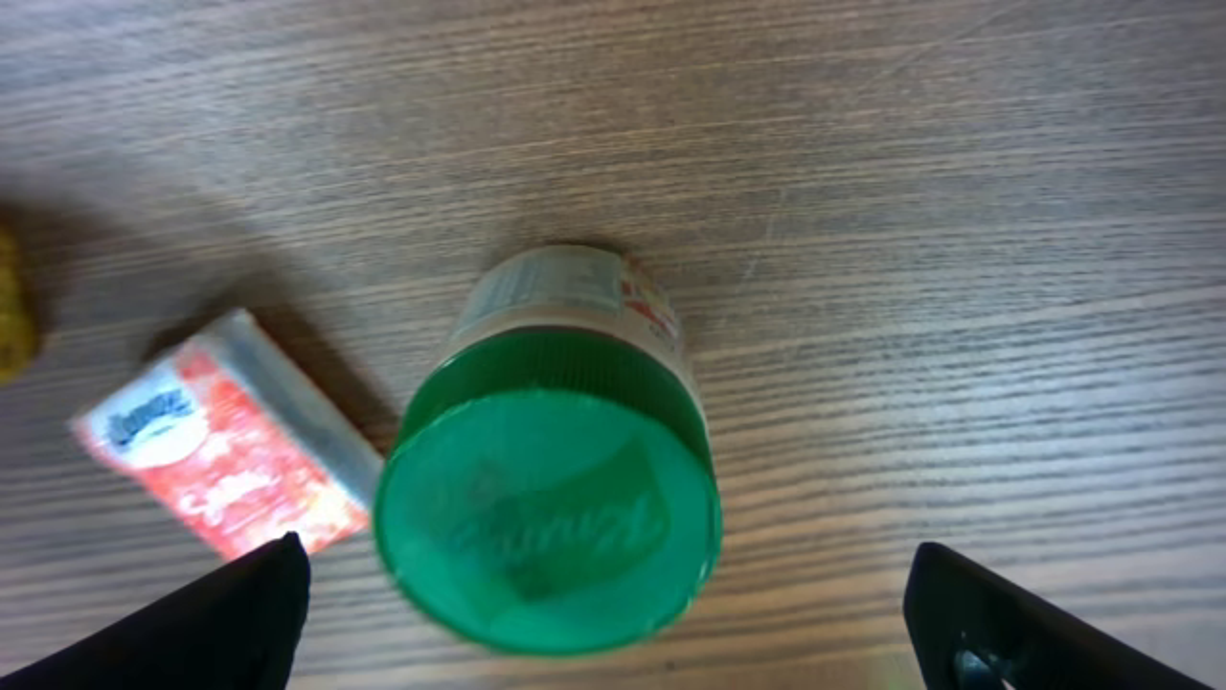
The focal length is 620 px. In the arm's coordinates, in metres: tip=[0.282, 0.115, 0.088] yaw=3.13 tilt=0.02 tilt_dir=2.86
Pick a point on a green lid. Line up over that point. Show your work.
Green lid: pixel (546, 506)
Spot straight below the gripper: (604, 494)
Offset right in the image: about -0.011 m
Offset up in the image: about -0.003 m
Image right, in the arm's axes = (cos(yaw), sin(yaw)) = (cos(3.13), sin(3.13)) = (-1.000, 0.012)
Image up, in the arm's axes = (-sin(yaw), cos(yaw)) = (-0.012, -1.000)
Move = offset right * image right + offset up * image up = -0.011 * (-1.000, 0.012) + (-0.003) * (-0.012, -1.000) = (0.011, 0.003) m
Target = tip + move = (0.282, 0.115) + (0.011, 0.003) = (0.293, 0.118) m
Length of the move = sqrt(0.011^2 + 0.003^2) = 0.011 m
Lined up already (within 0.02 m)? 0.011 < 0.02, so yes
